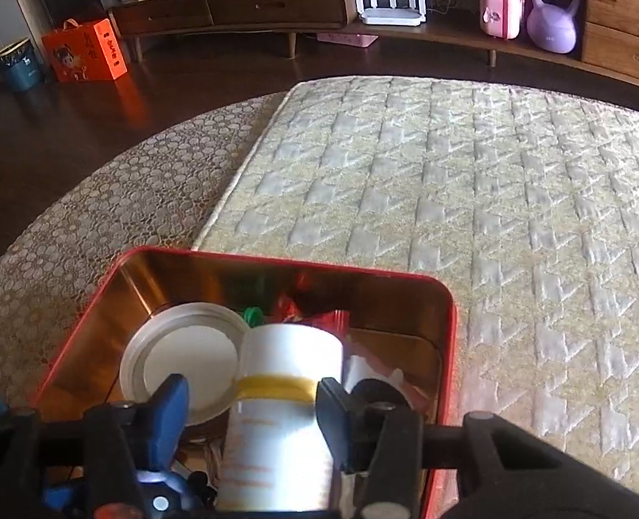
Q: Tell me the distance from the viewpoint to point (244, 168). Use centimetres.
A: About 38.7 centimetres from the camera.
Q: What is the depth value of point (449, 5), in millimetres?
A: The depth is 1522 millimetres.
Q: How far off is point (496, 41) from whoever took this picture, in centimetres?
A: About 131.7 centimetres.
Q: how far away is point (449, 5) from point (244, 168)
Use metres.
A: That's roughly 1.570 metres.
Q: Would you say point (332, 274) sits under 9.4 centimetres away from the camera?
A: no
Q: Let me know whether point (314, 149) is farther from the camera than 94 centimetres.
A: no
